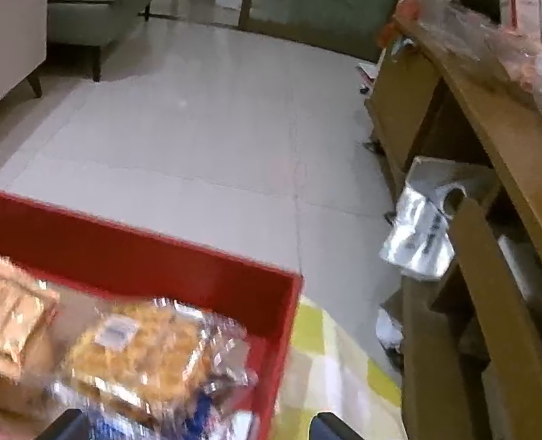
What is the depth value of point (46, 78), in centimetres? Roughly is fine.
The camera is 134 centimetres from point (46, 78).
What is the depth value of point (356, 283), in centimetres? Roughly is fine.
The camera is 90 centimetres from point (356, 283).
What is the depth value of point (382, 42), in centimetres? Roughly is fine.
The camera is 150 centimetres from point (382, 42).
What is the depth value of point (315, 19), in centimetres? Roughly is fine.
The camera is 226 centimetres from point (315, 19).
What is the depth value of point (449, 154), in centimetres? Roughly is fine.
The camera is 97 centimetres from point (449, 154).
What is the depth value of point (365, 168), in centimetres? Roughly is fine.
The camera is 129 centimetres from point (365, 168).
